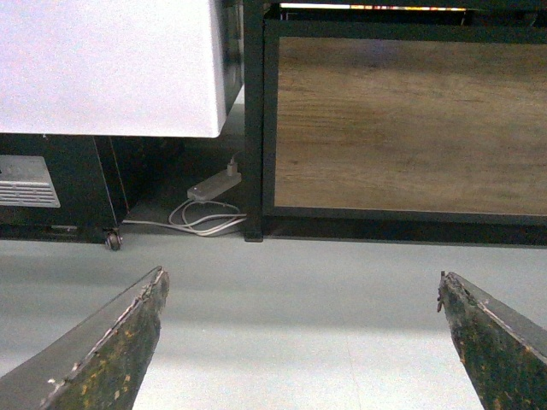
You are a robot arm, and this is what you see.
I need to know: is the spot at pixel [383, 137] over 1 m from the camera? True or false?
False.

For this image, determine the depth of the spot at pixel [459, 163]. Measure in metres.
About 0.796 m.

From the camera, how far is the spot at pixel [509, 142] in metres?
About 0.778 m.

